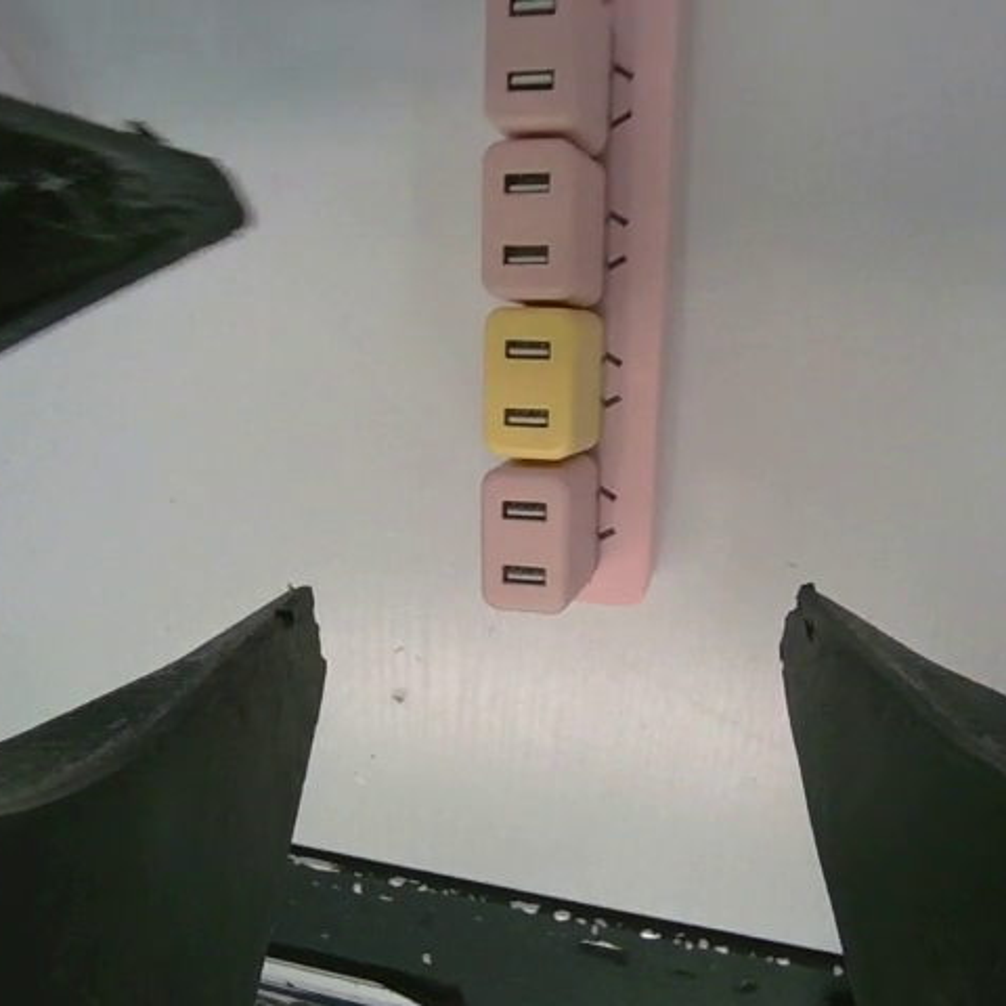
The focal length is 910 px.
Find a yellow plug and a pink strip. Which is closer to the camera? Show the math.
Yellow plug: at (545, 340), depth ≈ 23.8 cm
Pink strip: at (631, 543), depth ≈ 28.7 cm
Compare the depths: 23.8 < 28.7
Closer: yellow plug
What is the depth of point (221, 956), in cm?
10.3
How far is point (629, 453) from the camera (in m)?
0.28
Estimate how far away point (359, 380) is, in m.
0.33
